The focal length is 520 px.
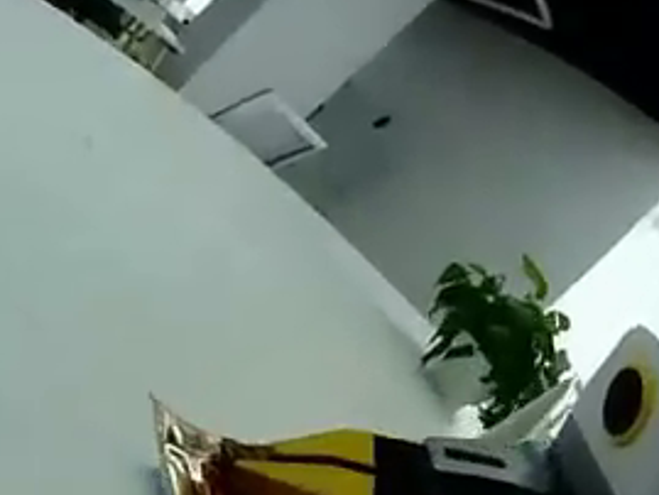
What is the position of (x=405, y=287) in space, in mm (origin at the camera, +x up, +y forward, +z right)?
(-220, 2973, 444)

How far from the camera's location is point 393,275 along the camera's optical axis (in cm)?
304.6

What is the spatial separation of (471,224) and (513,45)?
4.764ft

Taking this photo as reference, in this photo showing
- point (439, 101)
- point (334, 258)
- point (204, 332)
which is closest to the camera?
point (204, 332)

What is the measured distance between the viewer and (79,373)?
0.221 m

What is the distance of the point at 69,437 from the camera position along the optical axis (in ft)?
0.615

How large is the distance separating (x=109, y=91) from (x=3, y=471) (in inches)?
23.93

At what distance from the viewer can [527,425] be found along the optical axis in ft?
0.816

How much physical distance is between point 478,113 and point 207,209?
2.994 meters

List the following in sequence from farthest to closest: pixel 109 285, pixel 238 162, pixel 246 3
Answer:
1. pixel 246 3
2. pixel 238 162
3. pixel 109 285

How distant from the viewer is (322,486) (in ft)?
0.484

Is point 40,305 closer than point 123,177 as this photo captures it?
Yes

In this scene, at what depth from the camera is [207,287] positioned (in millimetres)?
424

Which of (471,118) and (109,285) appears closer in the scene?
(109,285)

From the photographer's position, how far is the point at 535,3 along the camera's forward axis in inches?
121.71

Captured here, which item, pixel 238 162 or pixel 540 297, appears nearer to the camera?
pixel 238 162

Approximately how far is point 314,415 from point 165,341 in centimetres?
17.2

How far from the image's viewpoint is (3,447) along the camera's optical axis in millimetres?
154

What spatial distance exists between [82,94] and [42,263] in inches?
14.39

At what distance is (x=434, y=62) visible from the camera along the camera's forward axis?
361.2cm

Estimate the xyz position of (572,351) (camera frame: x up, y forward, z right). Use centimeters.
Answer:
(-45.3, 237.6, 126.0)

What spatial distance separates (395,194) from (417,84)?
0.916 meters

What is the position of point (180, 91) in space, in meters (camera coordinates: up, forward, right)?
(0.878, 2.697, -0.776)
